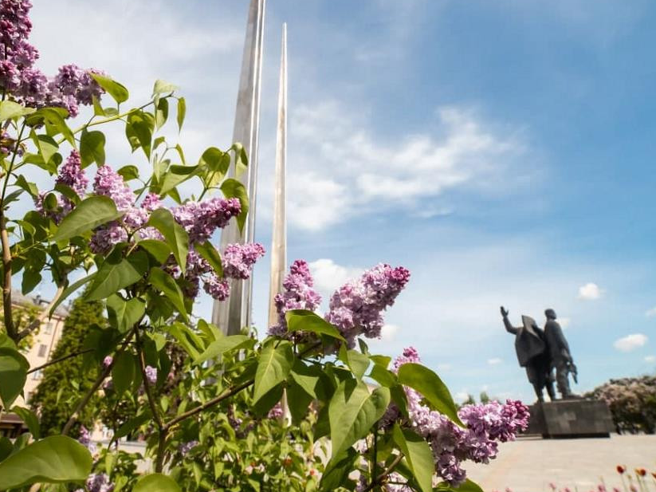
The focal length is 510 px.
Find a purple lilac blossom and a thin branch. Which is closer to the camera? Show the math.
Purple lilac blossom: pixel (19, 61), depth ≈ 67.4 cm
Thin branch: pixel (96, 385), depth ≈ 59.9 cm
Comparison: 59.9 < 67.4
Closer to the camera: thin branch
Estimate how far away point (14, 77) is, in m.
0.67
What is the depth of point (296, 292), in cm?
68.4
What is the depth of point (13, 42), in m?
0.67
